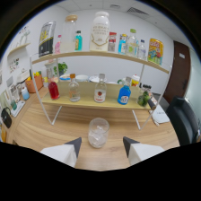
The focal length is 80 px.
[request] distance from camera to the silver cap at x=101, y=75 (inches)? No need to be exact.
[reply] 9 in
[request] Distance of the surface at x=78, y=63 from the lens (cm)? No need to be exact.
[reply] 181 cm
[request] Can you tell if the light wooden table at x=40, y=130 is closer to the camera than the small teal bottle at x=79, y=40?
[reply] no
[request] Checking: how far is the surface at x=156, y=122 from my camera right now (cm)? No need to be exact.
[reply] 39 cm
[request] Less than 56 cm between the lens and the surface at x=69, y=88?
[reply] yes
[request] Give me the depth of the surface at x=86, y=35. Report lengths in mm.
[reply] 1367 mm
